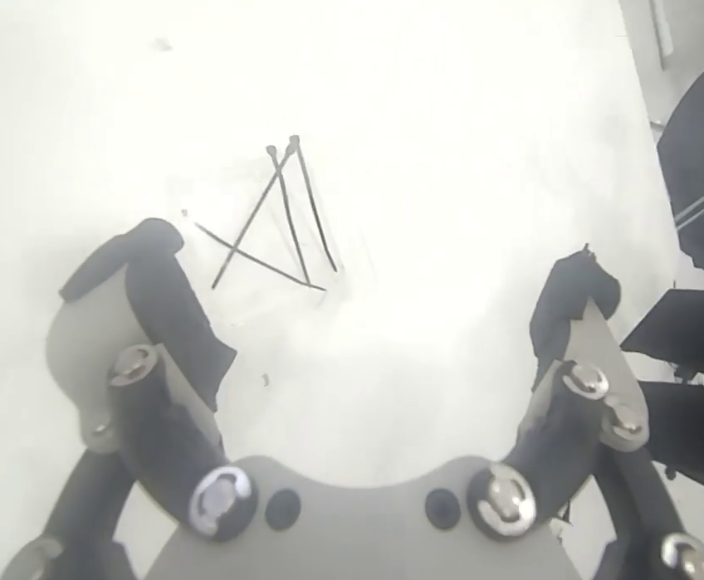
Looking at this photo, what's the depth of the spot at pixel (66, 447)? 20.8 centimetres.
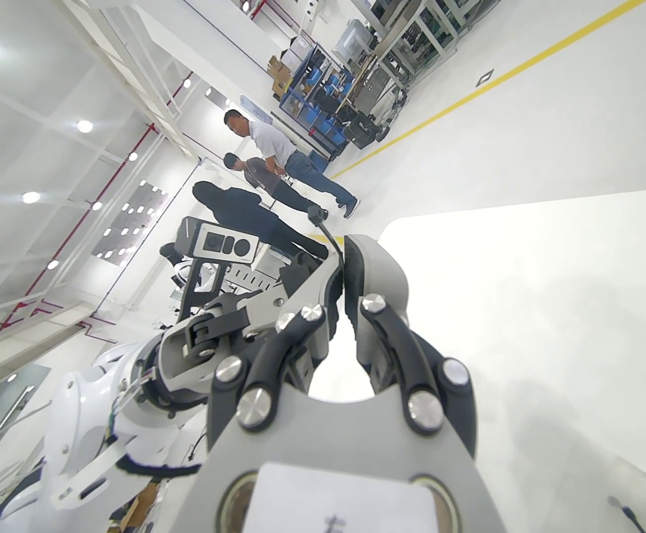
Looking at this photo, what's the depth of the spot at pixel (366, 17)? 339.6 centimetres.
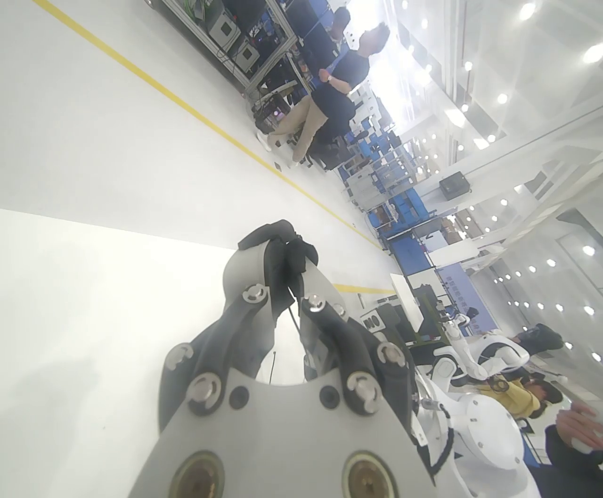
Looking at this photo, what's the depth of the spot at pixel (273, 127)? 282.3 centimetres.
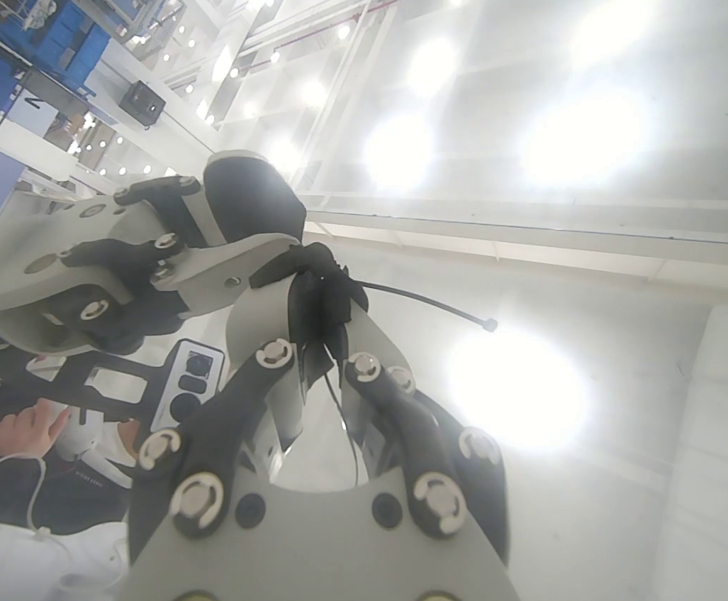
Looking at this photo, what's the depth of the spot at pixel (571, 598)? 475.2 centimetres.
